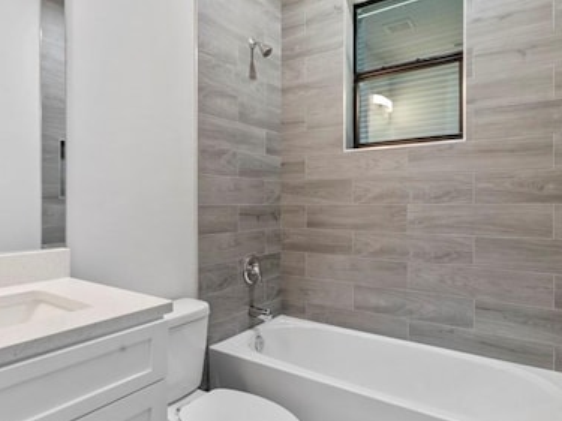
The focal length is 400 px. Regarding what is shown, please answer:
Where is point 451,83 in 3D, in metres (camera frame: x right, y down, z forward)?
(0.93, -0.71, 2.33)

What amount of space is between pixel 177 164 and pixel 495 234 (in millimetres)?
1609

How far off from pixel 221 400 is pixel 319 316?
1.03 metres

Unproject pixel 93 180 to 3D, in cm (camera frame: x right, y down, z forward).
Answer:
(-79, -13, 159)

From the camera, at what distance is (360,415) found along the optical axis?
1.66 meters

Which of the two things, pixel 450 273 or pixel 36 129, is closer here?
pixel 36 129

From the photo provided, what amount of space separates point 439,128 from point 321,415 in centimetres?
165

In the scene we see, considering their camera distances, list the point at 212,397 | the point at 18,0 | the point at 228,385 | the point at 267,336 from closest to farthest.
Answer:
the point at 18,0, the point at 212,397, the point at 228,385, the point at 267,336

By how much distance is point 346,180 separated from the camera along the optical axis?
8.06 feet

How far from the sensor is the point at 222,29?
2.18 meters

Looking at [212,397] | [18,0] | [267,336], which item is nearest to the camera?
[18,0]

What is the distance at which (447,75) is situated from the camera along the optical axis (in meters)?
2.34

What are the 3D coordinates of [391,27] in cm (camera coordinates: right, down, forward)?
(66, -112, 252)

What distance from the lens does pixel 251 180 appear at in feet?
7.88

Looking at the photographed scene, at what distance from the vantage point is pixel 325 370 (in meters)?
2.37

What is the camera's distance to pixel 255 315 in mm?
2371

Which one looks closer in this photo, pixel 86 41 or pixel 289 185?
pixel 86 41

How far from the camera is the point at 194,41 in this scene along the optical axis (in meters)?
2.00

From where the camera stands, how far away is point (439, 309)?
7.27ft

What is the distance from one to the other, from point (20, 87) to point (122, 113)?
404 millimetres

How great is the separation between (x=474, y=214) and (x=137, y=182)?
168 cm

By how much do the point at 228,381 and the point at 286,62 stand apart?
78.4 inches
